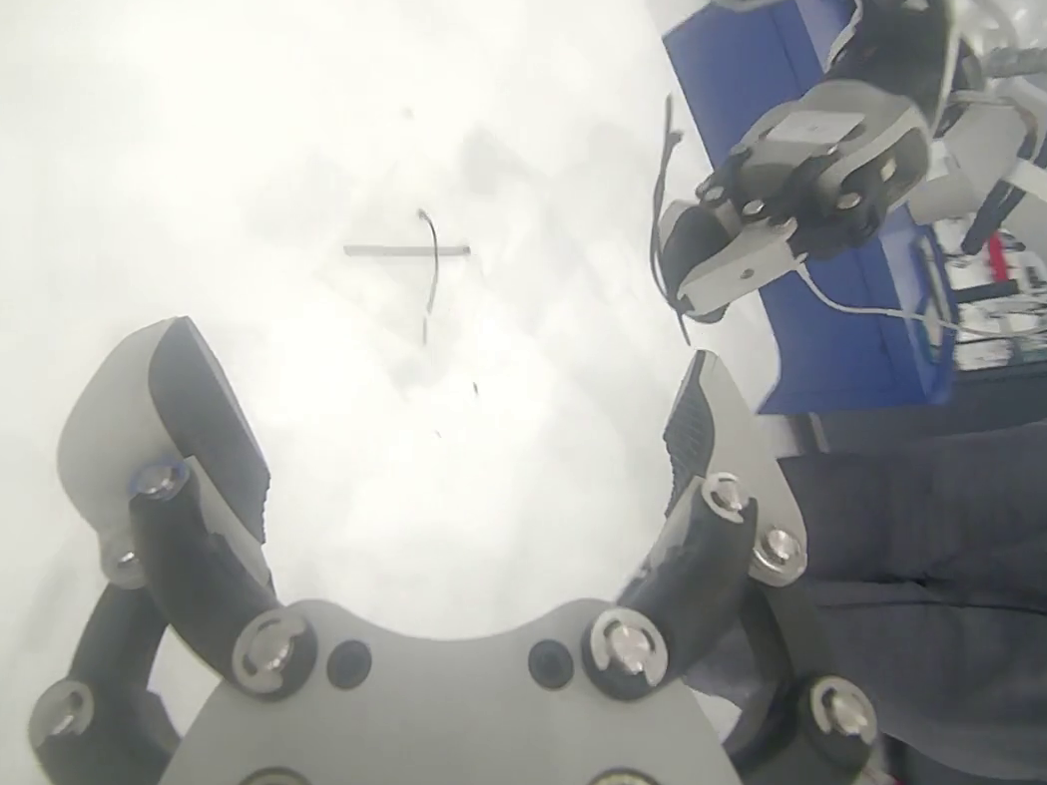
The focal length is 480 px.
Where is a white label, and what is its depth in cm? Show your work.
Pixel: (800, 127)
Edge pixels: (775, 127), (856, 127)
Size in pixels = 856 - 775 = 81 px
Real size ≈ 3.7 cm
Distance from the camera = focal length · real size / size in pixels = 480 · 3.7 / 81 = 21.9 cm
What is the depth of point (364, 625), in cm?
6.2
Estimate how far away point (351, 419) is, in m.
0.284
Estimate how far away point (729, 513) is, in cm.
8.1
